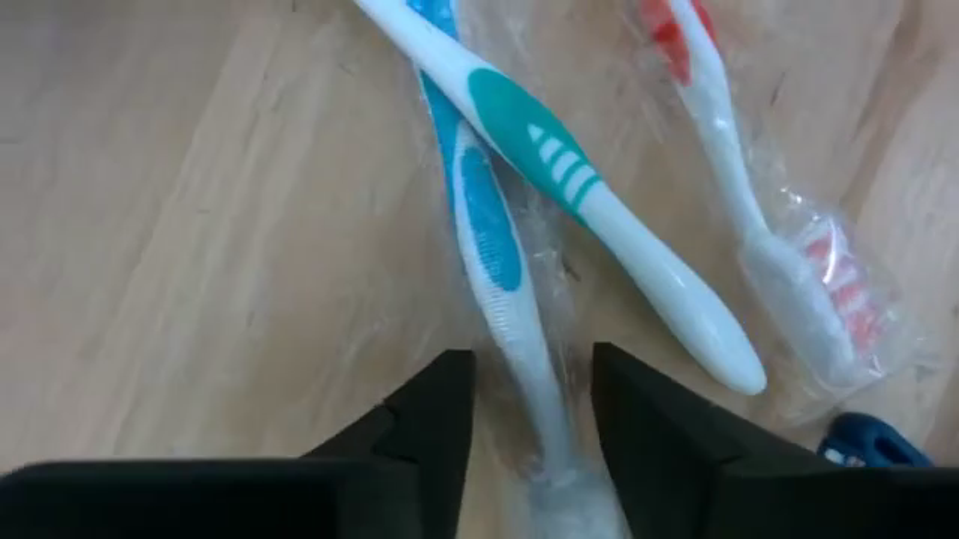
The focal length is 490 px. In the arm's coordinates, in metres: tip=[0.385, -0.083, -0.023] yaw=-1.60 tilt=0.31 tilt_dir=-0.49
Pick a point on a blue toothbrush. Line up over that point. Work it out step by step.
Blue toothbrush: pixel (487, 256)
Going straight down, the gripper lands at: (528, 358)
Error right in the picture ≈ -0.013 m
Error up in the picture ≈ 0.024 m
Picture right, in the arm's axes = (cos(yaw), sin(yaw)) = (cos(-1.60), sin(-1.60)) = (-0.029, -1.000)
Picture up, in the arm's axes = (-sin(yaw), cos(yaw)) = (1.000, -0.029)
Move = error right × picture right + error up × picture up = -0.013 × (-0.029, -1.000) + 0.024 × (1.000, -0.029) = (0.024, 0.012) m
Target = tip + move = (0.385, -0.083) + (0.024, 0.012) = (0.409, -0.071) m
Distance to move = √(0.024² + 0.012²) = 0.027 m
Lined up before the move (within 0.02 m)? 0.027 ≥ 0.02, so no
